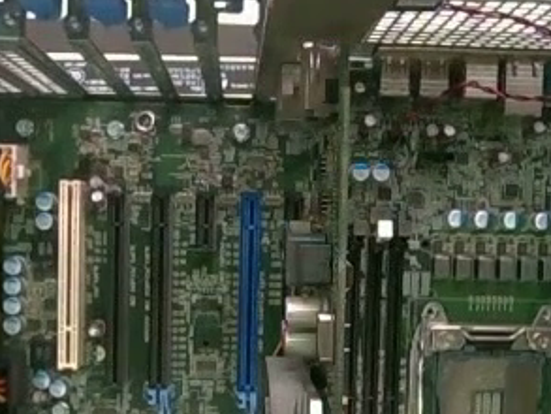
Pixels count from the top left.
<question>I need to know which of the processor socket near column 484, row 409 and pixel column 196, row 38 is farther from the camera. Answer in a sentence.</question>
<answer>The processor socket near column 484, row 409 is more distant.</answer>
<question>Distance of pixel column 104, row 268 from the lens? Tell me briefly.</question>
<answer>Approximately 34.3cm.</answer>
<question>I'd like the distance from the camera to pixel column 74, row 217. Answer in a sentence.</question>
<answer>I'd estimate 33.6cm.</answer>
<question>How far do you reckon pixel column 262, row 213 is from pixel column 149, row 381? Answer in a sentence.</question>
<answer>It's about 9.5cm.</answer>
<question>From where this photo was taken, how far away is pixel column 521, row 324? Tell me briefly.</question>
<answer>35.3cm.</answer>
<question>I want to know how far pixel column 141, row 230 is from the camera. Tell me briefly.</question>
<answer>Depth: 34.6cm.</answer>
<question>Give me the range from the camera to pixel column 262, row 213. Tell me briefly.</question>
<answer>Depth: 34.9cm.</answer>
